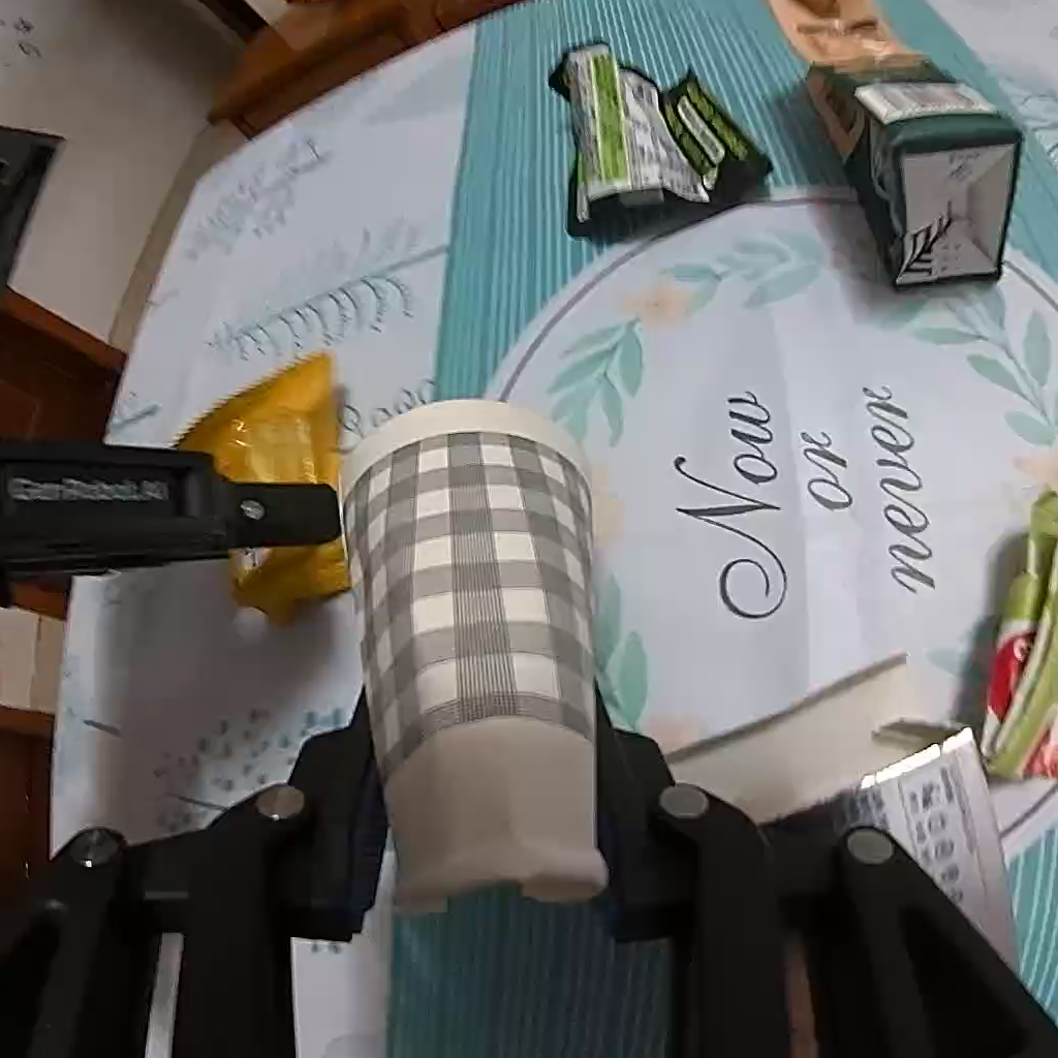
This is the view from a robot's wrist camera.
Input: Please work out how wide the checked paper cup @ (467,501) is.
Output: 0.034m
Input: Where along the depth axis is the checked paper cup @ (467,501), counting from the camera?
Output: 0.096m
